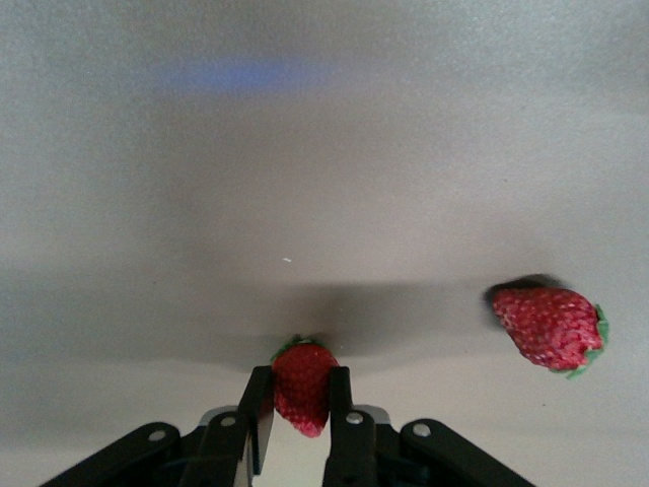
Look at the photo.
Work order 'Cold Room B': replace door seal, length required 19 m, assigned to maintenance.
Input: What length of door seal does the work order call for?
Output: The work order calls for 19 m of door seal.
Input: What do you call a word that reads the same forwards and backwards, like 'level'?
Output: A word that reads the same forwards and backwards is called a palindrome.
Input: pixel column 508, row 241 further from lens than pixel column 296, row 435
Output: no
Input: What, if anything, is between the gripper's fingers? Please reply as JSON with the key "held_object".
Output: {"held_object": "strawberry"}
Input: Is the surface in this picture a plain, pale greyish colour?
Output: Yes, the surface is a plain, pale grey.
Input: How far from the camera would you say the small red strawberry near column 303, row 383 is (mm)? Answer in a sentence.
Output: The small red strawberry near column 303, row 383 sits about 148 mm away.
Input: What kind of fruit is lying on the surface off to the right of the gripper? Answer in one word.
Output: Strawberry
